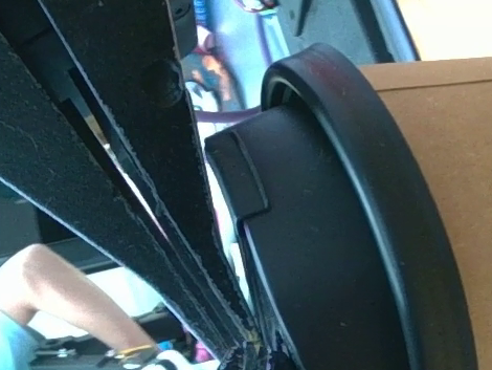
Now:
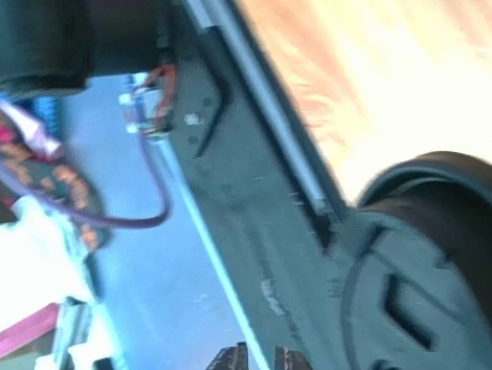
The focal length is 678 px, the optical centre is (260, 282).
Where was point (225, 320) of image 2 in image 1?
hidden
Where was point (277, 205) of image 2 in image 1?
hidden
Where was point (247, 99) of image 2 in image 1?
out of view
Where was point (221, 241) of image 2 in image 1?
hidden
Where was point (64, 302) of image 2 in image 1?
[223, 199]
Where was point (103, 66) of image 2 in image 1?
out of view
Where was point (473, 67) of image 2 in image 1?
out of view
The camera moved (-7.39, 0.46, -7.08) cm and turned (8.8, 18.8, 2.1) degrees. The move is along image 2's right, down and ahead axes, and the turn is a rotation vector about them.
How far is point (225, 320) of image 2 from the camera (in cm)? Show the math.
Same point in image 1: hidden, so can't triangulate
Estimated depth ~ 52.7 cm
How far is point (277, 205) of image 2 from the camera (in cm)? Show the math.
Same point in image 1: hidden, so can't triangulate
Estimated depth ~ 42.4 cm
